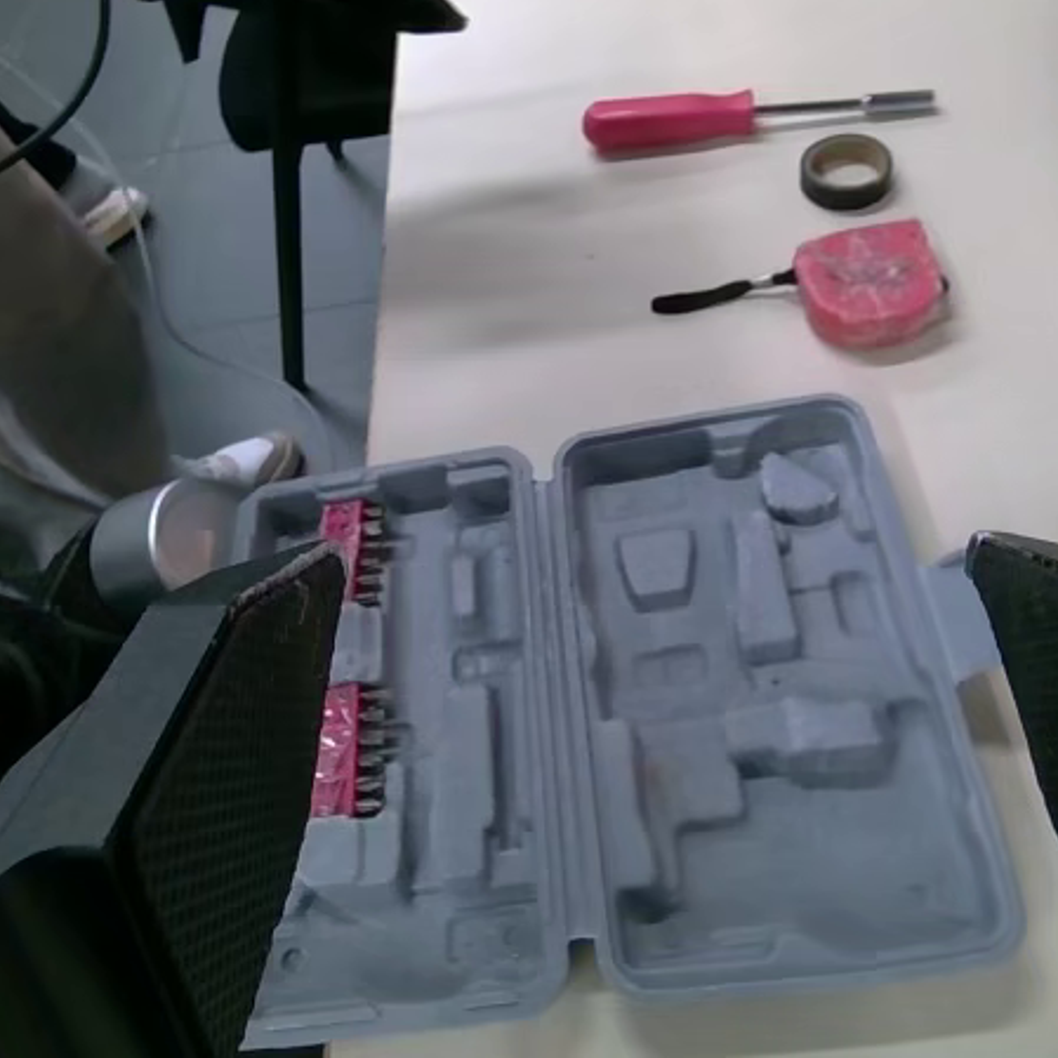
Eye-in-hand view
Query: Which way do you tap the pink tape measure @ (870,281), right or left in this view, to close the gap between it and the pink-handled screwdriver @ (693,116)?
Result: Left.
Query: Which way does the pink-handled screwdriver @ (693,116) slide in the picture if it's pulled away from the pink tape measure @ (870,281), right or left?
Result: Left.
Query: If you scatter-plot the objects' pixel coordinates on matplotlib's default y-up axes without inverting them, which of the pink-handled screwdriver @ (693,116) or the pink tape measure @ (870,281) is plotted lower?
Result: The pink-handled screwdriver.
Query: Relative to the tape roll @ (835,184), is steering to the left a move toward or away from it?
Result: Away from.
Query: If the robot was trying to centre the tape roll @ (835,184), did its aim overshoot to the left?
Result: Yes.
